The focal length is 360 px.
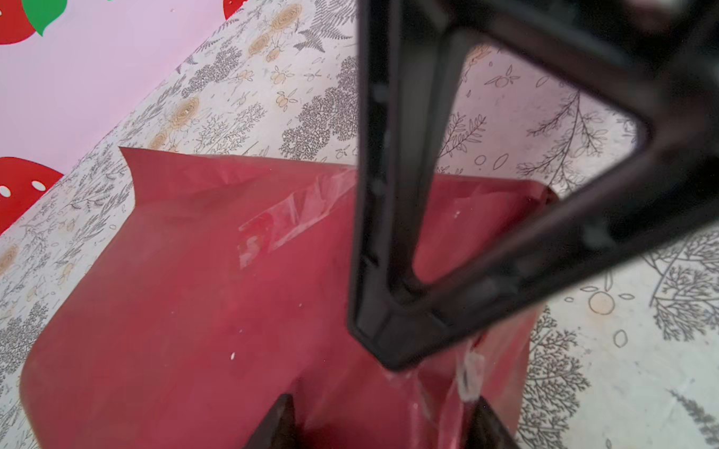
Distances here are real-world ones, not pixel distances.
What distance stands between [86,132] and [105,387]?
474 mm

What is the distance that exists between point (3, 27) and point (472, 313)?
22.50 inches

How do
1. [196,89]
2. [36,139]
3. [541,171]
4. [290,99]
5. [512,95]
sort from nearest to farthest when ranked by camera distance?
[541,171], [512,95], [290,99], [196,89], [36,139]

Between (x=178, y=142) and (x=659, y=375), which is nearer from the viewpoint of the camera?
(x=659, y=375)

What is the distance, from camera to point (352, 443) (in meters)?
0.087

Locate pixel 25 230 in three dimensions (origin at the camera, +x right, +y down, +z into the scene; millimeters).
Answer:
(-394, 4, 451)

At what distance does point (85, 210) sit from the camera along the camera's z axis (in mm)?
399

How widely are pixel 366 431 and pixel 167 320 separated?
90 millimetres

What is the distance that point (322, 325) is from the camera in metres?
0.108

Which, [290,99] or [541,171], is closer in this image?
[541,171]

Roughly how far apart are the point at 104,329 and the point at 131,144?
337 mm

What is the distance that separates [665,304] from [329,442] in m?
0.134

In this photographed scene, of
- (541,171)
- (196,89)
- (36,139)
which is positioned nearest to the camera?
(541,171)

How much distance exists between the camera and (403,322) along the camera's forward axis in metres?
0.068

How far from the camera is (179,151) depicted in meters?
0.365

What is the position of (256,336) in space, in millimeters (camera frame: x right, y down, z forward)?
(-32, 33, 116)

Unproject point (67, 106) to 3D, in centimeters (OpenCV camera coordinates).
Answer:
(-36.4, -14.0, 46.7)

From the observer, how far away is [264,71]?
0.360 m

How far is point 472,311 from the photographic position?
59mm

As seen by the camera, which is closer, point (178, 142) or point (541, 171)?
point (541, 171)

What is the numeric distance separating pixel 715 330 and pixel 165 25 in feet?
1.908

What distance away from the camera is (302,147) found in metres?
0.278

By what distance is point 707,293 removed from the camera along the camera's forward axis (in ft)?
0.415
